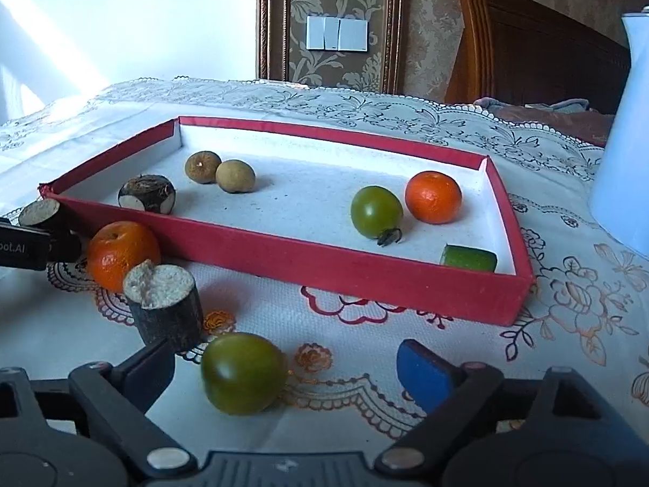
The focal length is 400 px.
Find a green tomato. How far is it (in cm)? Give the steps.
Position in the image: (243, 372)
Edges: (202, 378), (287, 368)
Apparent size = sqrt((287 - 202)^2 + (378 - 368)^2) = 86 px
Physical size: about 3.3 cm
Depth = focal length * physical size / apparent size = 400 * 3.3 / 86 = 15.3 cm
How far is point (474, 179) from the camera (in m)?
0.329
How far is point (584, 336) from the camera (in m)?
0.183
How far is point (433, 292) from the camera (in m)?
0.196
